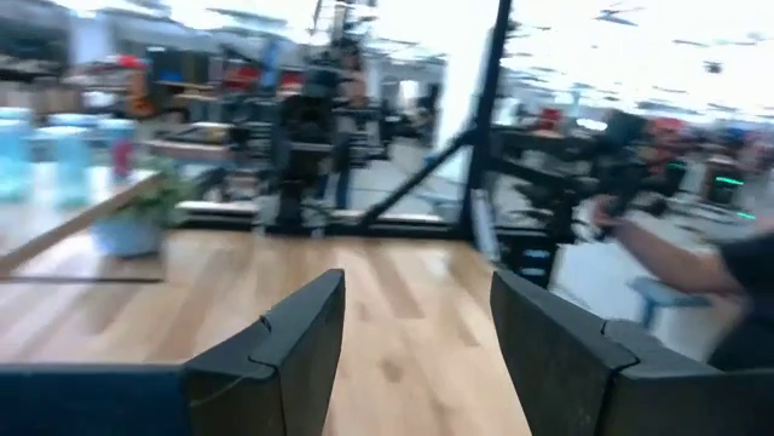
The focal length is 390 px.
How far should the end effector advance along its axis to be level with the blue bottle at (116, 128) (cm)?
30.9

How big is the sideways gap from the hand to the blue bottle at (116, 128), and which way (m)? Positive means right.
-0.291

